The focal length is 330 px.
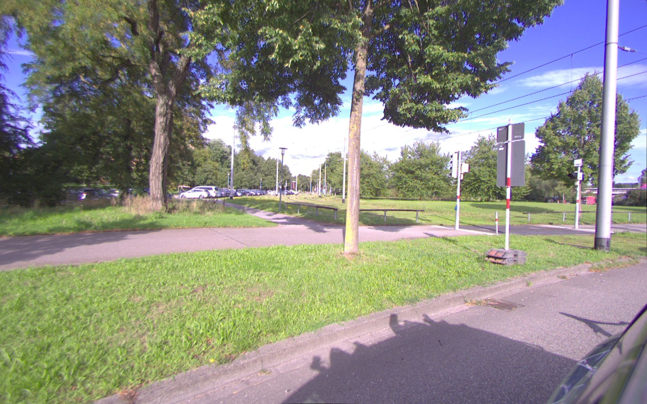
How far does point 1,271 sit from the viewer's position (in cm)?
522

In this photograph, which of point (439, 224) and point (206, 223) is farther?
point (439, 224)

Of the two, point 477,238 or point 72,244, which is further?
point 477,238

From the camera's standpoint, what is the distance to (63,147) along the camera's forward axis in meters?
18.0

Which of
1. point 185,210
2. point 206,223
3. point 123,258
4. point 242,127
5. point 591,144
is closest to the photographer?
point 123,258

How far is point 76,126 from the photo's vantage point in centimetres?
1795

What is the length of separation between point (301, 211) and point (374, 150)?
40.3 meters

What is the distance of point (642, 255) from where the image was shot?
8436mm

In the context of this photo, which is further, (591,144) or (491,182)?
(491,182)

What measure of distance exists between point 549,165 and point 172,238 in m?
24.8

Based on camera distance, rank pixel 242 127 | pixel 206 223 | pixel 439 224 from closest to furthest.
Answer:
pixel 206 223, pixel 242 127, pixel 439 224

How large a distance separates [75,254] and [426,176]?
51385mm

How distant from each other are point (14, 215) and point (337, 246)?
11.1 m

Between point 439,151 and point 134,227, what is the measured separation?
50718 mm

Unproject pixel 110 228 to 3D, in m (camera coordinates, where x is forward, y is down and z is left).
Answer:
(9.90, 0.86, 6.17)

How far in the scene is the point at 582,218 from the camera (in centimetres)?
2123

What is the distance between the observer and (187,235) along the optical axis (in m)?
9.39

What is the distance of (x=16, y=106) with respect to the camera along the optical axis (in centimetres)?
1582

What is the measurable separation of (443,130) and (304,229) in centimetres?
611

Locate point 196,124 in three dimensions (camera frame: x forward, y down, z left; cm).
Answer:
(2002, -426, 733)

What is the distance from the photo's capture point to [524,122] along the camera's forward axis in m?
6.74

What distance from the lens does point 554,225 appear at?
728 inches

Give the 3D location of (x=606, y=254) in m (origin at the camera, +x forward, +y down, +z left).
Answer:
(8.12, 1.31, -6.97)
